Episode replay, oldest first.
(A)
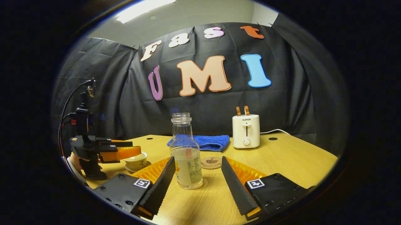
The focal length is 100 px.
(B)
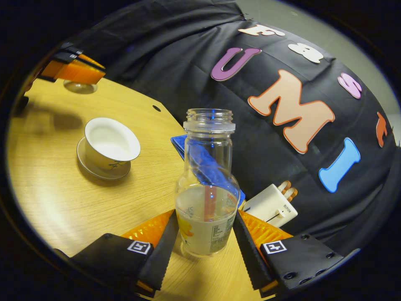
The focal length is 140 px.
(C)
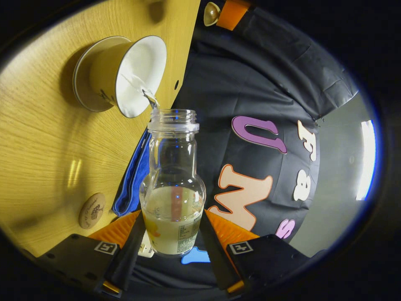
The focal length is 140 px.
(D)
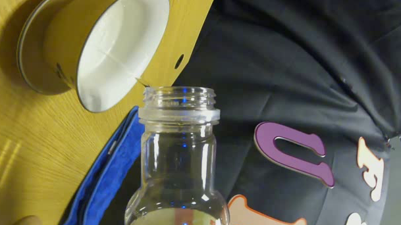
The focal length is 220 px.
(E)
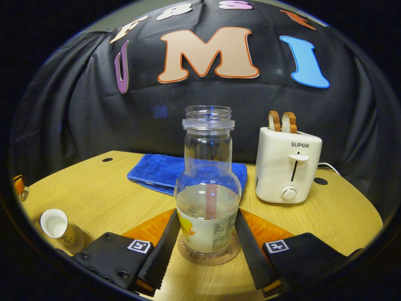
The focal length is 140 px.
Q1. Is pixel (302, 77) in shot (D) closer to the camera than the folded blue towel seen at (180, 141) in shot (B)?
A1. no

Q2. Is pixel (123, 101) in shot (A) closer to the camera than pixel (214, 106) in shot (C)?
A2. no

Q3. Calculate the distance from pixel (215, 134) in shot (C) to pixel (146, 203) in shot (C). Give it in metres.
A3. about 0.59m

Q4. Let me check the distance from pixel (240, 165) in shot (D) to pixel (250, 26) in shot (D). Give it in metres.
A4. about 0.54m

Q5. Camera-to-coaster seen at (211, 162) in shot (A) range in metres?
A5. about 0.30m

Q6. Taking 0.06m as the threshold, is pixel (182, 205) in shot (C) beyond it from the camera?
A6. yes

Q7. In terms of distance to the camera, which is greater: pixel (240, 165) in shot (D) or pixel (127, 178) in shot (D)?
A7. pixel (240, 165) in shot (D)

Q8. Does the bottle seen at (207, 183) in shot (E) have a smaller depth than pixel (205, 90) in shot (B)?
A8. yes

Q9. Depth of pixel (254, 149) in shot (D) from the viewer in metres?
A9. about 0.66m

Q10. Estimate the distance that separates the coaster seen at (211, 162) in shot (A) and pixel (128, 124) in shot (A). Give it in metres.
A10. about 1.14m

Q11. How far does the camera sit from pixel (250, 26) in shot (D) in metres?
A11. about 0.68m

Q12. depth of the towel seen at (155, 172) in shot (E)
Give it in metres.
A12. about 0.35m

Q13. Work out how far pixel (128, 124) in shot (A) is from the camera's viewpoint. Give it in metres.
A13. about 0.97m

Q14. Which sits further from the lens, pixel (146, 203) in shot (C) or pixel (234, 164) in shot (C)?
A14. pixel (234, 164) in shot (C)

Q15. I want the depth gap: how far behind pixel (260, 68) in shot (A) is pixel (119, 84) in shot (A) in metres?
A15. about 0.38m

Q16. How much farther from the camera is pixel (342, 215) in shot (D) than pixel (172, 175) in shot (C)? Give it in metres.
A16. 0.53m

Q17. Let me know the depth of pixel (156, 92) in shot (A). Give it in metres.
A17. about 0.78m

